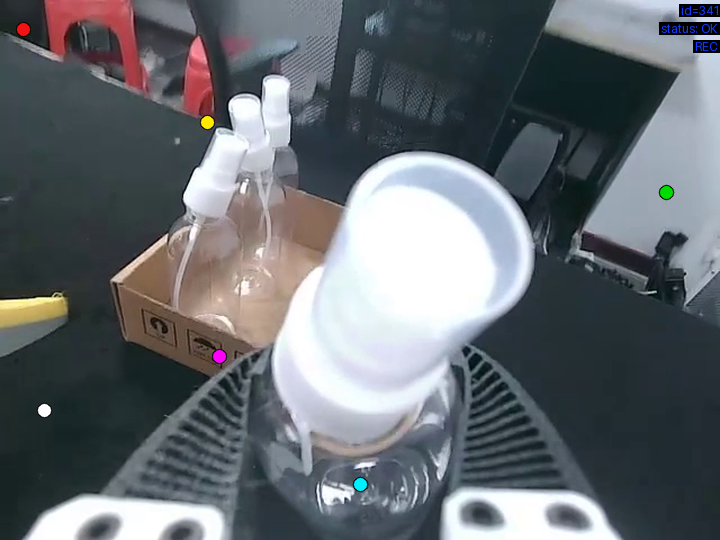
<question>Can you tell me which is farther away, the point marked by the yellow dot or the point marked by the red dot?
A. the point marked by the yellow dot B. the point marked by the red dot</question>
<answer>B.</answer>
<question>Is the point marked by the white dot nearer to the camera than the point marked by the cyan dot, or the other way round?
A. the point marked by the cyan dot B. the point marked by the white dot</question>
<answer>A.</answer>
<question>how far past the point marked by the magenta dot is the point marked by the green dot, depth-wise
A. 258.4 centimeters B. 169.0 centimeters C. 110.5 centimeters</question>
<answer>C.</answer>
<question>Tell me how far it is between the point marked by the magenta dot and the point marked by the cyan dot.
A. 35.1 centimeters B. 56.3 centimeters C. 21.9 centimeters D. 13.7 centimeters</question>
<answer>C.</answer>
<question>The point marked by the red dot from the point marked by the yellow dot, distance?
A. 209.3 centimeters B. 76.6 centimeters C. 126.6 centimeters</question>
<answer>C.</answer>
